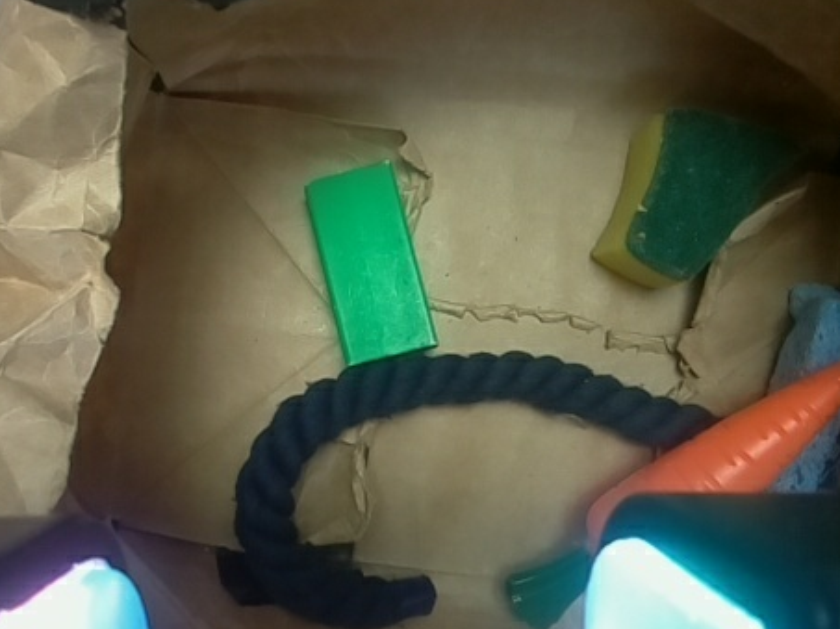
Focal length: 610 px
Operator: How far are the blue sponge located at (822, 344) and the orange carrot located at (724, 453) from each other?
a. 4.6 cm
b. 11.3 cm
c. 7.3 cm
Robot: a. 4.6 cm
Operator: is the green-and-yellow sponge located at (687, 193) thinner than 4 cm across
a. No
b. Yes
Robot: a. No
Operator: Tell me how far it is between the green block located at (368, 258) and the rolled-down brown paper bag located at (13, 223).
a. 10.9 cm
b. 5.1 cm
Robot: a. 10.9 cm
Operator: Which is the more faraway one, the rolled-down brown paper bag or the blue sponge located at (822, 344)?
a. the blue sponge
b. the rolled-down brown paper bag
Robot: a. the blue sponge
